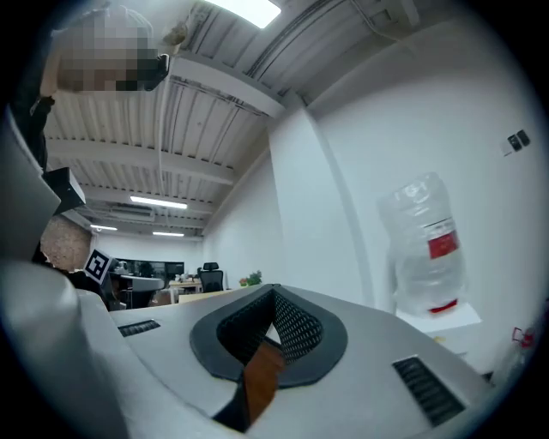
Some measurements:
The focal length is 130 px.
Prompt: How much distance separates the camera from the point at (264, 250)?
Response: Approximately 2.41 m

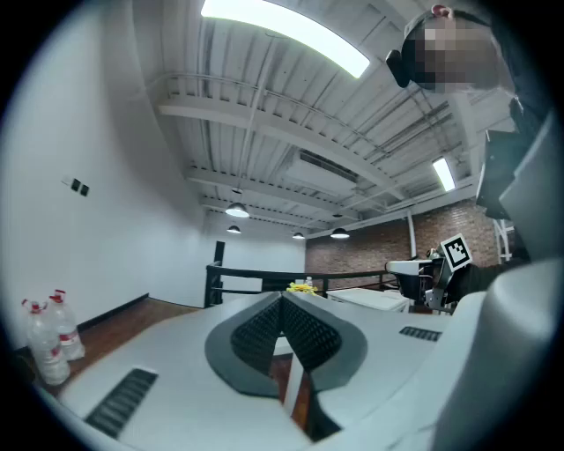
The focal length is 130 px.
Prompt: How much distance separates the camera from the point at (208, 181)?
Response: Approximately 3.19 m

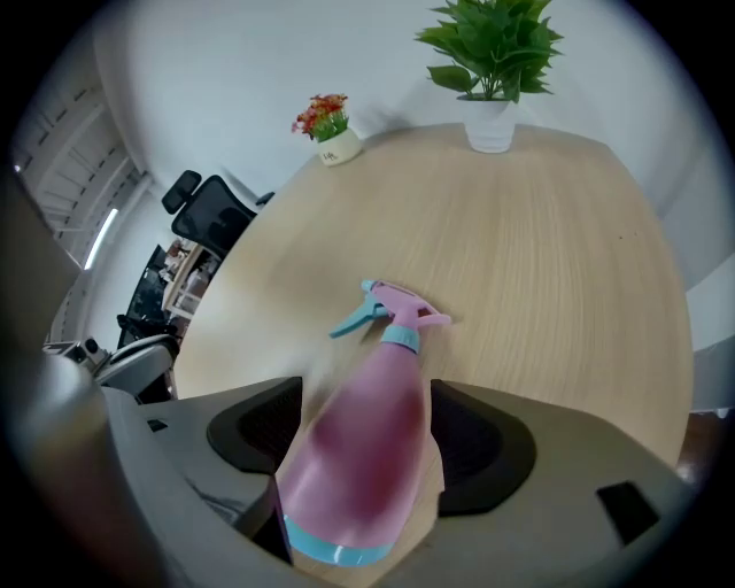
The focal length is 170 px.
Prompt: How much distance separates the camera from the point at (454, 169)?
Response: Approximately 0.26 m

